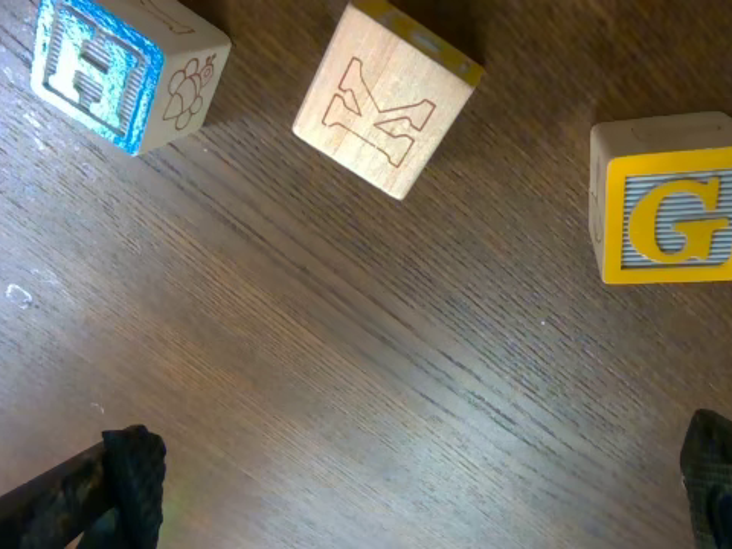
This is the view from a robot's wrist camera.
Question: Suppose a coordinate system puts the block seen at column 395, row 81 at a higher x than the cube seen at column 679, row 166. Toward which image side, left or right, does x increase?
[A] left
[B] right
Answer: A

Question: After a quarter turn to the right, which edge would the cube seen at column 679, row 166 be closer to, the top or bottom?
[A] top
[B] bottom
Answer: B

